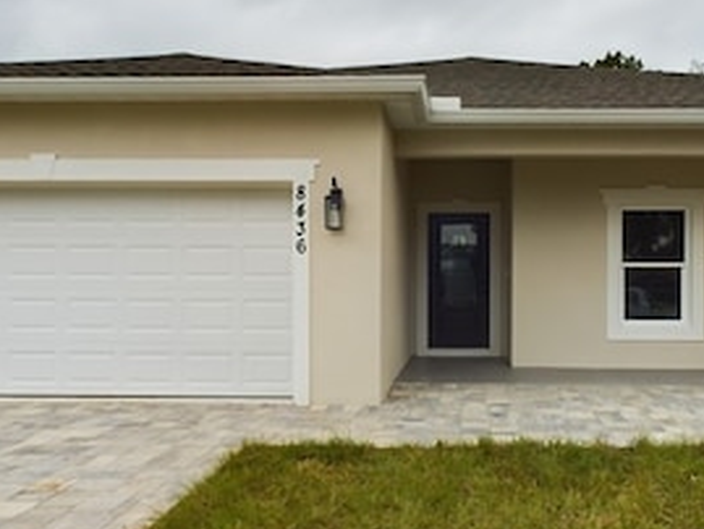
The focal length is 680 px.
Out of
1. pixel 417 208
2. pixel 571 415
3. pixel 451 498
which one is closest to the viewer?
pixel 451 498

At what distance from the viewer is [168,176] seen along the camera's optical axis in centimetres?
671

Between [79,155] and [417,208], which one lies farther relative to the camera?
[417,208]

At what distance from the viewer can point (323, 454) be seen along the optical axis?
5.06 meters

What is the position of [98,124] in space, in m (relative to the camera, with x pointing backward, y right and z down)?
(-6.80, -2.33, -1.37)

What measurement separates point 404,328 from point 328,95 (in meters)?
3.39

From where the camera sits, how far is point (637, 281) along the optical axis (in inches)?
316

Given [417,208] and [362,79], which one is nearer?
[362,79]

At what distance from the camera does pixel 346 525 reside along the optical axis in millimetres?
3801

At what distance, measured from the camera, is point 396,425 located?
5.85 m

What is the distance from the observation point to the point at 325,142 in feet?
21.2

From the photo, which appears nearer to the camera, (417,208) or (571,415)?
(571,415)

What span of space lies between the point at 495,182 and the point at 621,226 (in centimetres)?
177

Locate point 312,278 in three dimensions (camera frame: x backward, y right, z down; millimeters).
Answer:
(-6601, -313, 99)

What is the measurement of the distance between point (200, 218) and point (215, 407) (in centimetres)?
176

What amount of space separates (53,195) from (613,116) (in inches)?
222

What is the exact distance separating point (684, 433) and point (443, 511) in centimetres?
248

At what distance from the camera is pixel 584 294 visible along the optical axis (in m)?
8.09

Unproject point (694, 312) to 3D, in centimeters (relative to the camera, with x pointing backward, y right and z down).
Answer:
(-791, 419, 58)

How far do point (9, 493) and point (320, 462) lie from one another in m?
1.84

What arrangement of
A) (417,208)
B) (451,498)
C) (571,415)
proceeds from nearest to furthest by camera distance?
(451,498), (571,415), (417,208)

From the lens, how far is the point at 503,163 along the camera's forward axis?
8.83 m

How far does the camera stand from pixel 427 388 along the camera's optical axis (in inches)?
285
